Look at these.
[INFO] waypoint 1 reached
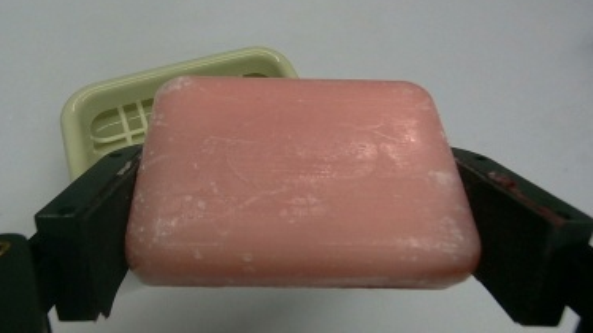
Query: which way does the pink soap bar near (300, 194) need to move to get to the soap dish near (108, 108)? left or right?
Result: left
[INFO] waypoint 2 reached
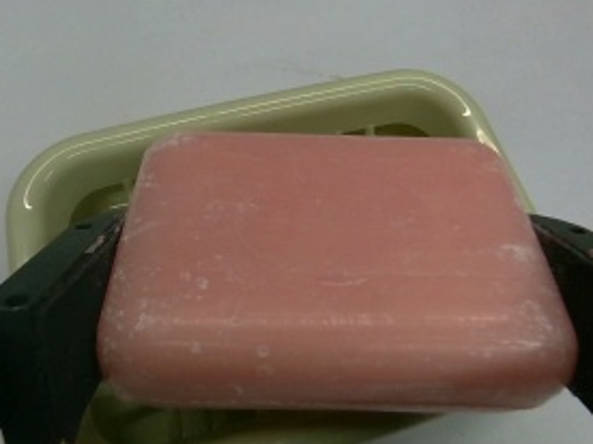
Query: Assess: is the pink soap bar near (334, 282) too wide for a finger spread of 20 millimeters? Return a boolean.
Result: true
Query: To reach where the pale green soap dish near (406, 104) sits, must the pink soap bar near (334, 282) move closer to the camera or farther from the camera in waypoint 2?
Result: farther
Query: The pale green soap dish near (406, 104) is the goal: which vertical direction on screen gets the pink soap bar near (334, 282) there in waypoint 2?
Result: up
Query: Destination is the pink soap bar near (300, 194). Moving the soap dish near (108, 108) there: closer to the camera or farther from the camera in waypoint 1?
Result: closer
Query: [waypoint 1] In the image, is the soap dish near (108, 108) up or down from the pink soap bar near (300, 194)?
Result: up
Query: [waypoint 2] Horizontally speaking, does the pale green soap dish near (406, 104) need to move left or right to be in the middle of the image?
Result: left
